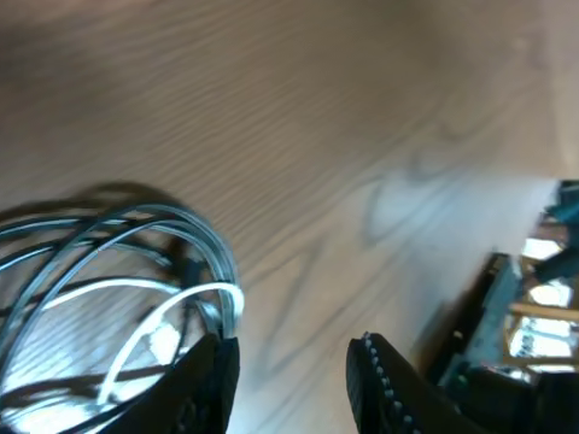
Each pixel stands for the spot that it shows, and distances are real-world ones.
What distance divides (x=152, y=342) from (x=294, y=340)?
106 mm

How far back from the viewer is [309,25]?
11.11 inches

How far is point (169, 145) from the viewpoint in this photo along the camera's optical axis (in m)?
0.21

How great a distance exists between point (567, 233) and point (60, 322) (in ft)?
6.29

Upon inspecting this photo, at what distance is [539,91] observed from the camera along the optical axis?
0.64 m

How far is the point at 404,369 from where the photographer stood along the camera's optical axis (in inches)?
2.95

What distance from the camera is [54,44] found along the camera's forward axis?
6.94 inches

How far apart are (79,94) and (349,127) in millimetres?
197

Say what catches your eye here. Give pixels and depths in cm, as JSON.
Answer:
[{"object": "coil", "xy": [62, 297], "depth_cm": 17.9}]

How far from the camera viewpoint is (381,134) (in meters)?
0.34

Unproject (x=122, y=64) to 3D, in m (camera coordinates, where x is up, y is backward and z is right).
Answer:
(0.076, -0.196, -0.084)

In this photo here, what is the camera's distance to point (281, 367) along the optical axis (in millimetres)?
272

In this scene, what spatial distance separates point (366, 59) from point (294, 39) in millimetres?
81

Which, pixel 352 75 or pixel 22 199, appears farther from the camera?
pixel 352 75

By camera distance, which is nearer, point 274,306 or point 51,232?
point 51,232

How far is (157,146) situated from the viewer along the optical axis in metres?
0.21

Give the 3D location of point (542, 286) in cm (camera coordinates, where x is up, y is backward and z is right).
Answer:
(-31.6, -175.7, 114.9)

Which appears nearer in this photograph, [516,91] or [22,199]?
[22,199]
